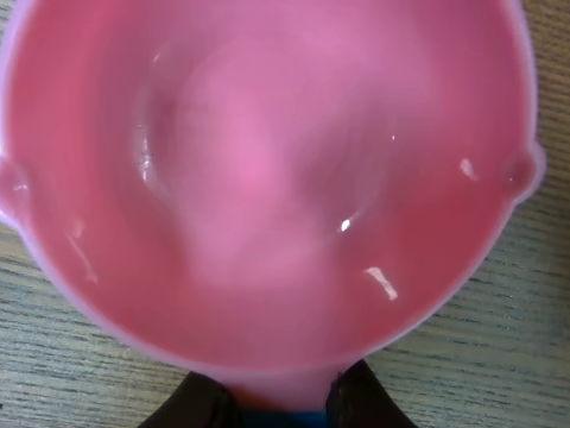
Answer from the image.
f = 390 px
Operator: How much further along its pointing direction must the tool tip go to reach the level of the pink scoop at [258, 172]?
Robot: 0.013 m
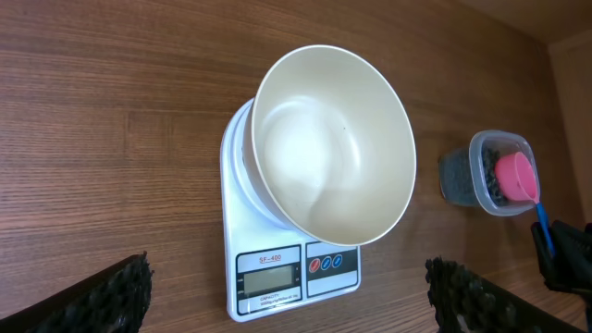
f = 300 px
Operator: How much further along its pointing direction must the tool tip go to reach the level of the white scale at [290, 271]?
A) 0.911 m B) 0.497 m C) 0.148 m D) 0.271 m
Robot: C
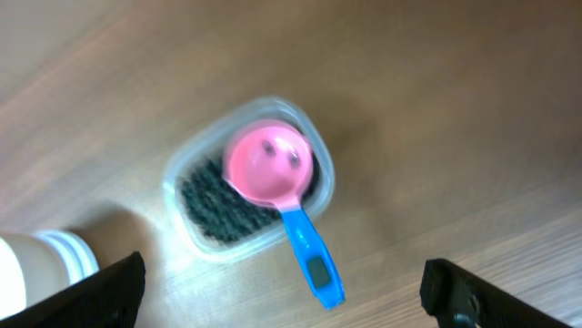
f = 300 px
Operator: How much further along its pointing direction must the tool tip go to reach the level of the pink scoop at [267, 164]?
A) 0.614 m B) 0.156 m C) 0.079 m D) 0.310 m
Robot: B
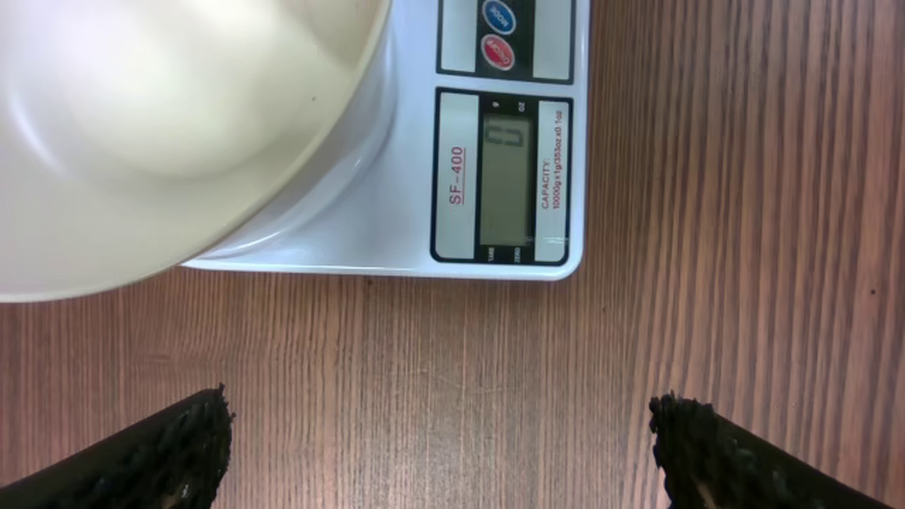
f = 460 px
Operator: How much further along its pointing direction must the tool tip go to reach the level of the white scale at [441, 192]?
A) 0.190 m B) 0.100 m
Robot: B
